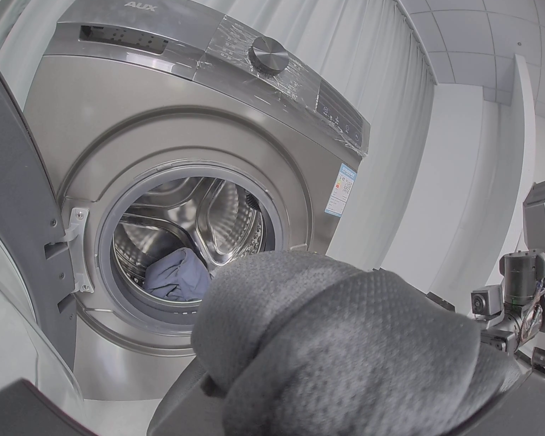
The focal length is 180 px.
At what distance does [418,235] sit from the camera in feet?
6.183

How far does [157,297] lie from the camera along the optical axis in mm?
329

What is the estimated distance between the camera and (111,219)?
191mm

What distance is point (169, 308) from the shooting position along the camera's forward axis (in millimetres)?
333

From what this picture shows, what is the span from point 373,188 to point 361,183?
211mm

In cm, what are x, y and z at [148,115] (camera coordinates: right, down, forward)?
(-14.7, -12.6, 18.2)

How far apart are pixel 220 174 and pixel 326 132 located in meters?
0.203

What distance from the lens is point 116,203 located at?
190 millimetres

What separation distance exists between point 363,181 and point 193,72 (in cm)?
145.2

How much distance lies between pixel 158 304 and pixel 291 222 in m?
0.322

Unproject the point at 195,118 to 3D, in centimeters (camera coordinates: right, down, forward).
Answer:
(-9.9, -13.1, 21.6)

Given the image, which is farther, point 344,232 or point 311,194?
point 344,232

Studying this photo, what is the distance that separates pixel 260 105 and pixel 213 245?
0.482 m

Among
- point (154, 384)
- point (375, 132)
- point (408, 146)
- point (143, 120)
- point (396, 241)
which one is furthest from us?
point (396, 241)

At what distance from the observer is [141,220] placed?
0.458 meters

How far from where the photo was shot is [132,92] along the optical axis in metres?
0.158

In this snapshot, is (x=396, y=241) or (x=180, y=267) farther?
(x=396, y=241)

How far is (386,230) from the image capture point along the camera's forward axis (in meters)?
1.942

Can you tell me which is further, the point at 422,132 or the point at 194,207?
the point at 422,132

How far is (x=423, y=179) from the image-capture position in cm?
190.1

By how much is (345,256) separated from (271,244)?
57.98 inches

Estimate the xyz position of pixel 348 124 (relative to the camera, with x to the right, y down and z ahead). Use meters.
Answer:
(0.152, -0.190, 0.335)

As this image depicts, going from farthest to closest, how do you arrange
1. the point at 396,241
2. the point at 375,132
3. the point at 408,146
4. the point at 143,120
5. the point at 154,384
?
the point at 396,241, the point at 408,146, the point at 375,132, the point at 154,384, the point at 143,120
